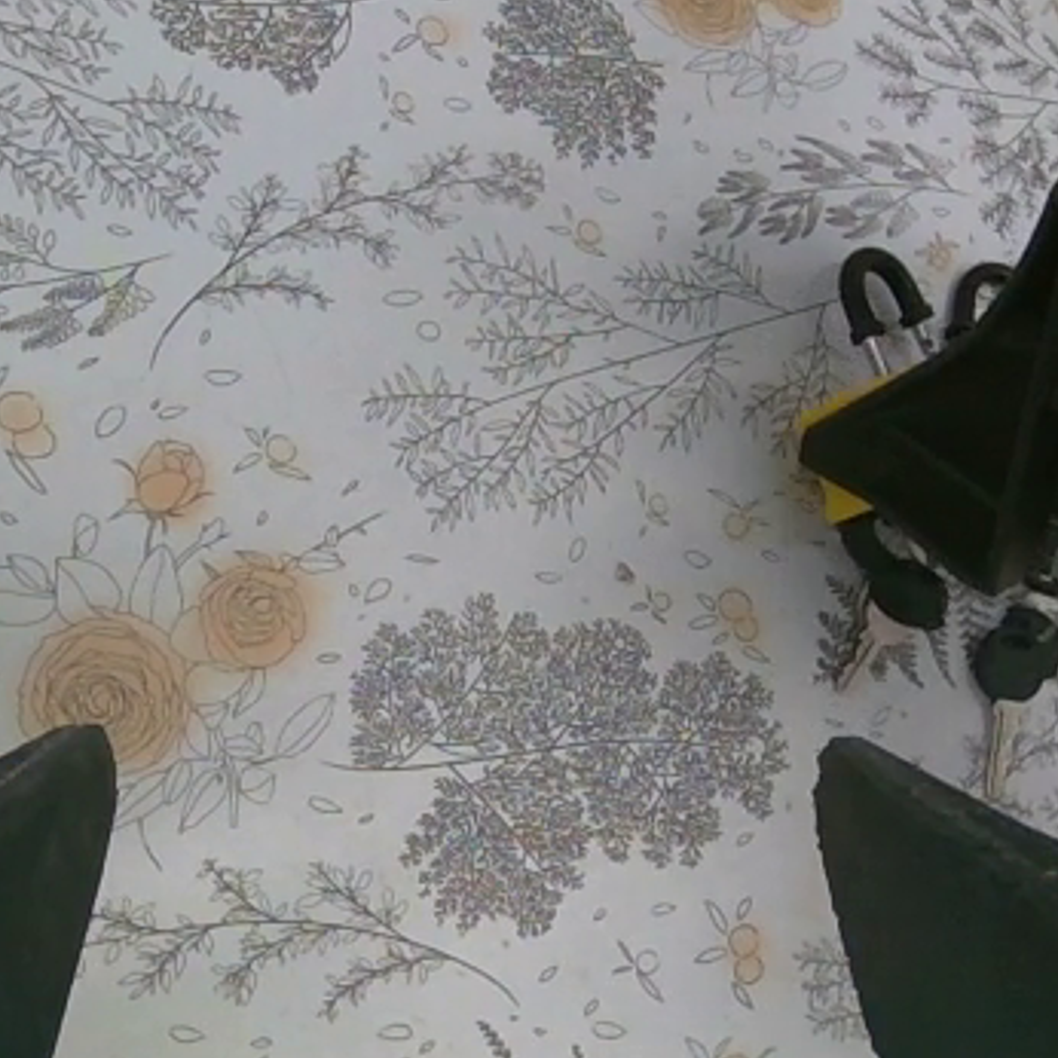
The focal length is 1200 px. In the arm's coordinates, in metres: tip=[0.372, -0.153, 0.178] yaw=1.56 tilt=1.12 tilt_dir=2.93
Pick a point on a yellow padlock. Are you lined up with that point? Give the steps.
Yellow padlock: at (839, 506)
Spot straight below the gripper: (221, 809)
Offset right in the picture ≈ 0.173 m
Offset up in the picture ≈ 0.092 m
Picture right, in the arm's axes = (cos(yaw), sin(yaw)) = (cos(1.56), sin(1.56)) = (0.011, 1.000)
Picture up, in the arm's axes = (-sin(yaw), cos(yaw)) = (-1.000, 0.011)
Move = offset right × picture right + offset up × picture up = 0.173 × (0.011, 1.000) + 0.092 × (-1.000, 0.011) = (-0.090, 0.174) m
Target = tip + move = (0.372, -0.153) + (-0.090, 0.174) = (0.282, 0.021) m
Distance to move = √((-0.090)² + 0.174²) = 0.196 m
Lined up (within 0.02 m)? 0.196 ≥ 0.02, so no
